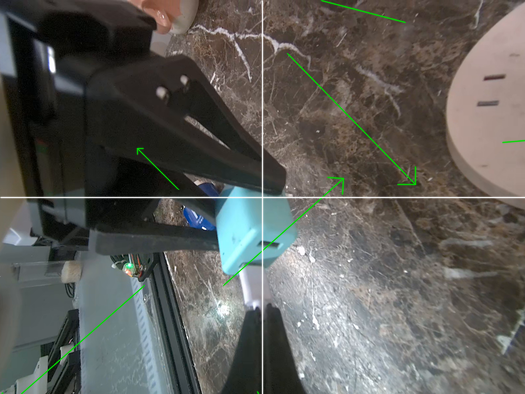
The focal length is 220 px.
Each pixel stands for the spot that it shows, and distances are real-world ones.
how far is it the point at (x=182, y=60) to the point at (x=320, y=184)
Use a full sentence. The Euclidean distance from the point at (x=182, y=60) to the point at (x=320, y=184) measures 140 mm.
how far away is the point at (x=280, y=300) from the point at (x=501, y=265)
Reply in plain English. Straight-line distance, the point at (x=501, y=265) to the point at (x=280, y=300): 157 mm.
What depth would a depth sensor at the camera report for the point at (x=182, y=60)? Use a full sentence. From the lens, the point at (x=182, y=60) is about 108 mm away.
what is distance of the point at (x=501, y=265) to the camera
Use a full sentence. From the look of it, the point at (x=501, y=265) is 122 mm from the camera.
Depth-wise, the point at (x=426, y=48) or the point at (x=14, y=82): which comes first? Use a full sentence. From the camera's viewpoint, the closer of the point at (x=426, y=48) and the point at (x=14, y=82) is the point at (x=14, y=82).
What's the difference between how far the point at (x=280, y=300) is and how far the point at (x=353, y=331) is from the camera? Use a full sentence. Subtracting the depth of the point at (x=353, y=331) from that of the point at (x=280, y=300) gives 45 mm.
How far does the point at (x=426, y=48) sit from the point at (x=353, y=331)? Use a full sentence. The vector from the point at (x=353, y=331) to the point at (x=426, y=48) has a length of 201 mm.
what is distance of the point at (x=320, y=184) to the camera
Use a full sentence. The camera sees the point at (x=320, y=184) at a depth of 199 mm.
